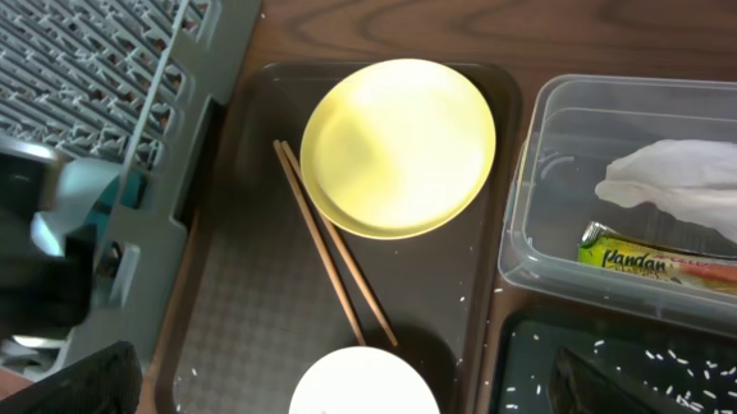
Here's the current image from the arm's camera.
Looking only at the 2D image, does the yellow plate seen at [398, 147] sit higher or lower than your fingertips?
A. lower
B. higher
B.
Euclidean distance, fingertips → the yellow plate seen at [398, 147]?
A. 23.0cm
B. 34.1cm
B.
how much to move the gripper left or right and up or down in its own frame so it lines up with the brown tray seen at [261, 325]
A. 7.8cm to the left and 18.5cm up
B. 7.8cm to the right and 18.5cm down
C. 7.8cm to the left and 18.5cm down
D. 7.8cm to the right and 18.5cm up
C.
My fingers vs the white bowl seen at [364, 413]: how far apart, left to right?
2.0cm to the right.
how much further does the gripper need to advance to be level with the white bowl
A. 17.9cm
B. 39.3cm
A.
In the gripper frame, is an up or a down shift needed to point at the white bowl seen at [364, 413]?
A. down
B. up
A.
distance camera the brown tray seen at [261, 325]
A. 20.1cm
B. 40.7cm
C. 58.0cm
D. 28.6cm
B.
